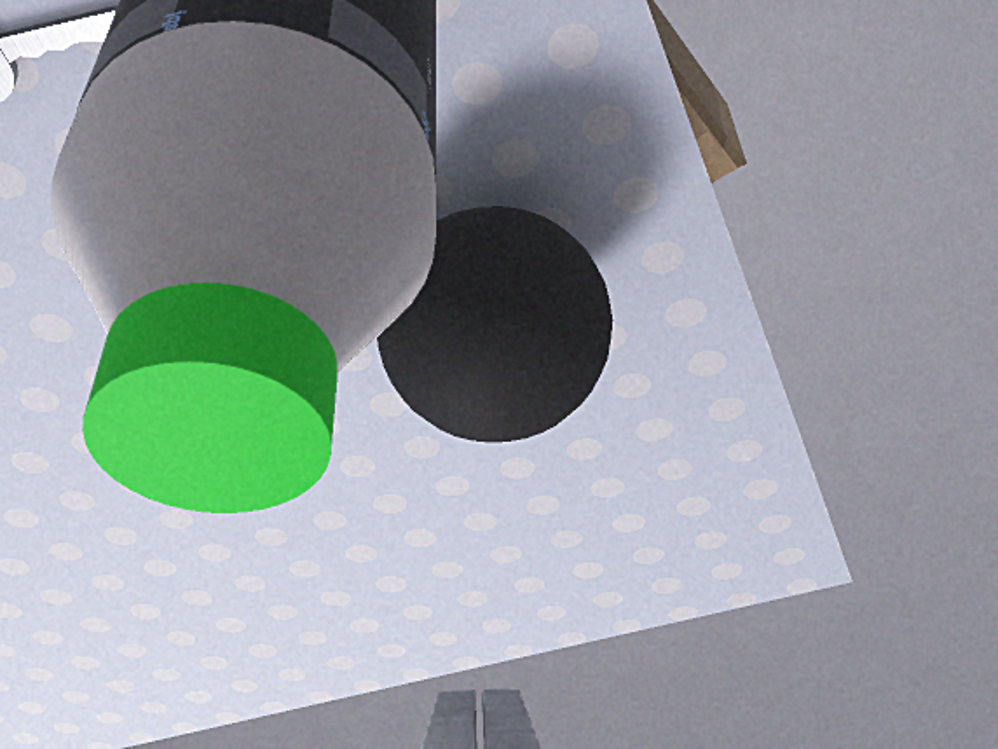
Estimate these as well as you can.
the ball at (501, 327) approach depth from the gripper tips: 11.4cm
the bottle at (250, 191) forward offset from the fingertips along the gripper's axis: 3.3cm
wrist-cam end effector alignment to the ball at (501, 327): right 0.7cm; up 0.1cm
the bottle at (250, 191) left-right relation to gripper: left
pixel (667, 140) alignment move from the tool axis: right 4.8cm; up 3.3cm
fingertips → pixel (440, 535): 25.2cm
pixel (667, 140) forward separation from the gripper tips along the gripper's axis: 15.4cm
